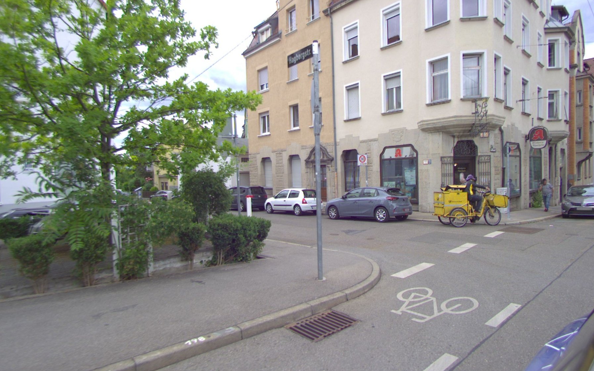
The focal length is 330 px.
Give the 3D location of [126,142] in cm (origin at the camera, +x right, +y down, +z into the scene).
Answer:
(-337, -82, 642)

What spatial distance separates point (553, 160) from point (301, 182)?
59.1ft

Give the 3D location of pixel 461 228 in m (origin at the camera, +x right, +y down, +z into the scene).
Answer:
(5.43, 1.36, 10.93)

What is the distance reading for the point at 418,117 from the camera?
622 inches

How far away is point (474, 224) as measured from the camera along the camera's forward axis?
1174 centimetres

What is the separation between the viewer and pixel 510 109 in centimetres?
1646

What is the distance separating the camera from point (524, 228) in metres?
11.0

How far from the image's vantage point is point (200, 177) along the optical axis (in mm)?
7874

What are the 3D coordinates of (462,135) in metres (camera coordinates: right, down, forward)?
(7.46, -2.16, 14.88)

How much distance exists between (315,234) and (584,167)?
33.9m

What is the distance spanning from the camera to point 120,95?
5986mm

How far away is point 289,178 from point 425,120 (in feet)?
35.0

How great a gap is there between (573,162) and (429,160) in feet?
73.7

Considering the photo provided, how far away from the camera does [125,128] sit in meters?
6.74

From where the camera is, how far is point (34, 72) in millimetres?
4384

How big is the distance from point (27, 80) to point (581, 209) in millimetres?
20486

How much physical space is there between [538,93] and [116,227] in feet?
77.8

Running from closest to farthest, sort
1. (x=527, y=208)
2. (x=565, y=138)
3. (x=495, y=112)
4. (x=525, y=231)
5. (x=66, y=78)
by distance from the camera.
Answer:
(x=66, y=78) < (x=525, y=231) < (x=495, y=112) < (x=527, y=208) < (x=565, y=138)

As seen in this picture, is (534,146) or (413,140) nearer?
(413,140)

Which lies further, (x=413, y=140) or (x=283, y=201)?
(x=283, y=201)

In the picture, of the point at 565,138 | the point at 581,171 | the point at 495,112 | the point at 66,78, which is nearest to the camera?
the point at 66,78

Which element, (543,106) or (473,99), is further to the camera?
(543,106)

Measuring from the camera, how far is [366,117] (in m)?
18.0
